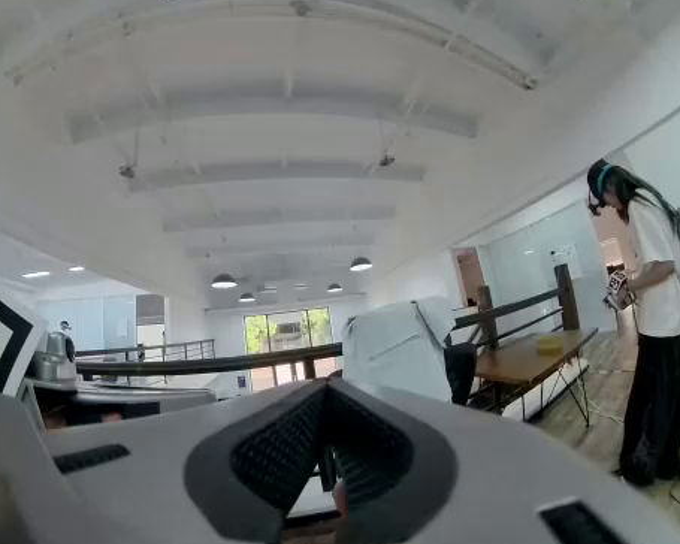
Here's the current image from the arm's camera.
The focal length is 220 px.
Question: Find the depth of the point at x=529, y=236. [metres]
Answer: about 3.86 m

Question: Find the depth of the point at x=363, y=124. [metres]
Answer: about 2.77 m

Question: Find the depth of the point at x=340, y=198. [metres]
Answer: about 4.59 m

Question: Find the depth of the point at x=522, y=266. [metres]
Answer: about 4.16 m

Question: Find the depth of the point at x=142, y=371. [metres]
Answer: about 1.15 m

